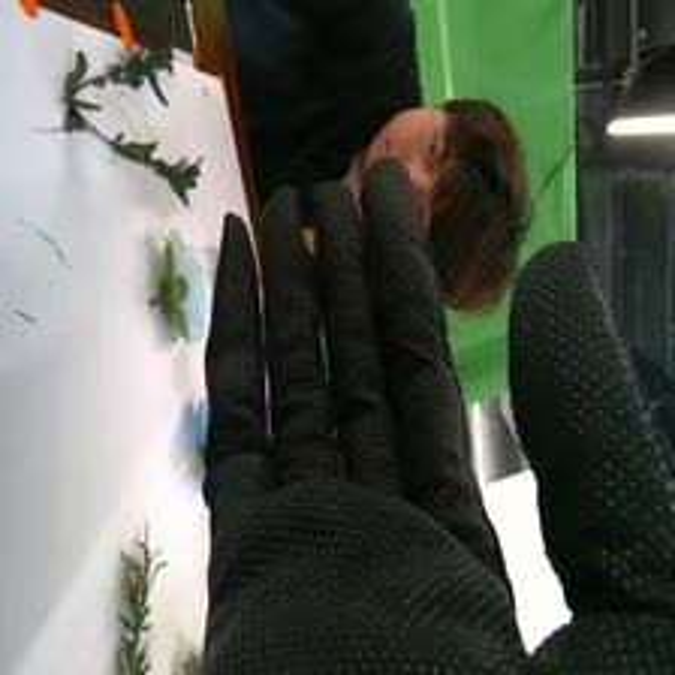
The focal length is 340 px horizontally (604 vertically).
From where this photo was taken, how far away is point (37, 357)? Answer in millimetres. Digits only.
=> 163
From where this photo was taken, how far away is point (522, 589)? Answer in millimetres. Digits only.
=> 2577
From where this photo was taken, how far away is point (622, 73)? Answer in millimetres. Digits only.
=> 2034
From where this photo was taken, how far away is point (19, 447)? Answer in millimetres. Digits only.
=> 151
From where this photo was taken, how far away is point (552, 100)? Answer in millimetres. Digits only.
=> 1271
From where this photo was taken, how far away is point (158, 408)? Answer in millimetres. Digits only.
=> 237
